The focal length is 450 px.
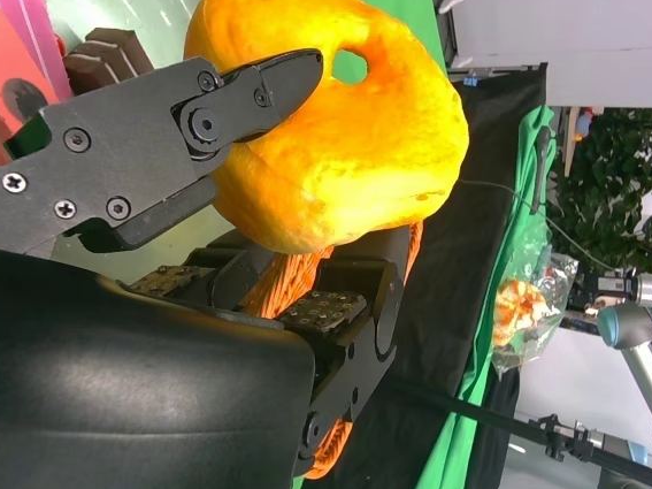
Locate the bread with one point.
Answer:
[339, 140]

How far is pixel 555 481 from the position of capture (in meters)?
1.379

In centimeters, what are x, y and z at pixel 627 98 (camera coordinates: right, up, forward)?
(170.6, 82.8, 252.5)

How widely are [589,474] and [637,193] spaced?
3494mm

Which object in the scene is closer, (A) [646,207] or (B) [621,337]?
(B) [621,337]

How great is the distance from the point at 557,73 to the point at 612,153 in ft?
6.274

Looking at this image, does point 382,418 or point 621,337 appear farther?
point 621,337

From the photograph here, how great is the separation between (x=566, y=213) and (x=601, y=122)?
2.824 ft

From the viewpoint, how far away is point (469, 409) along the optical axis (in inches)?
29.99

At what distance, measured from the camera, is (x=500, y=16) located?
2388mm

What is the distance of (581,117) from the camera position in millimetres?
3134

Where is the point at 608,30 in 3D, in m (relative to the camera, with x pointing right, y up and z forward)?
(1.407, 1.065, 2.215)

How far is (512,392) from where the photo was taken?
1.141m

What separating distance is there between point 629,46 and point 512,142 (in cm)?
181.4

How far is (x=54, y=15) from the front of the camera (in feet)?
0.734

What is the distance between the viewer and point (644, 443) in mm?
1535

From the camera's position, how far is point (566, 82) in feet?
8.516

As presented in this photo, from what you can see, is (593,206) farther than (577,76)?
Yes
